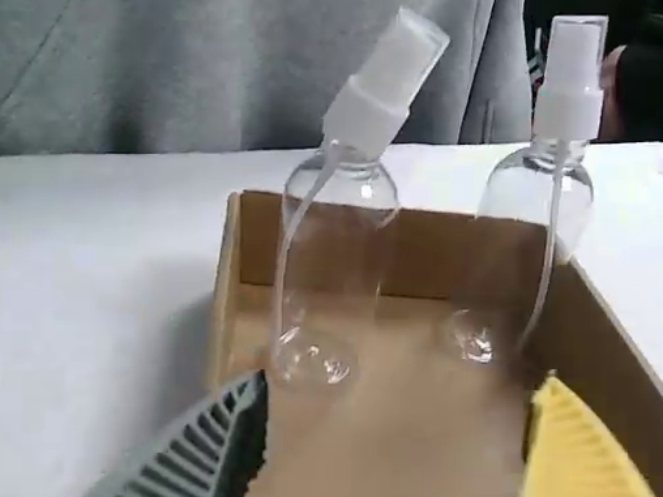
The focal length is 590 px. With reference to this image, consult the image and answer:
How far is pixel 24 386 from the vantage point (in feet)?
0.733

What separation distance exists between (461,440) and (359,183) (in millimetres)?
109

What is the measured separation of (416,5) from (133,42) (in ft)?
0.611

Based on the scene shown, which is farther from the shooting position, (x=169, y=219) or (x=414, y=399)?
(x=169, y=219)

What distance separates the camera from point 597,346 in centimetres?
21.6

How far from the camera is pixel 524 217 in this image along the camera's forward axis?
21.5 centimetres

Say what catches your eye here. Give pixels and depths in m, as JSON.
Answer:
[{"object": "cardboard box", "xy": [432, 258], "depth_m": 0.278}]

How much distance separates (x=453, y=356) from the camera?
10.40 inches

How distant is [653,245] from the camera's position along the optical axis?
1.253 feet

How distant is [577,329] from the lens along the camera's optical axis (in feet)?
0.747

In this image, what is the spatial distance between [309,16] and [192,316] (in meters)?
0.208

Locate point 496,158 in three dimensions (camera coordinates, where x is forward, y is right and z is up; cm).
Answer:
(44.9, 12.4, 6.7)

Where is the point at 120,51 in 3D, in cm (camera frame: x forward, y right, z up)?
(33.4, -11.9, 11.1)

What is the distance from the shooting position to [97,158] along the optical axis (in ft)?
1.171

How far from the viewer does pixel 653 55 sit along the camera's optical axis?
1349 mm

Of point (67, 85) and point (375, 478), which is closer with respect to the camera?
point (375, 478)

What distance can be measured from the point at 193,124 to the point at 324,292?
19.4 cm

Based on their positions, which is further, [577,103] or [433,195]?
[433,195]
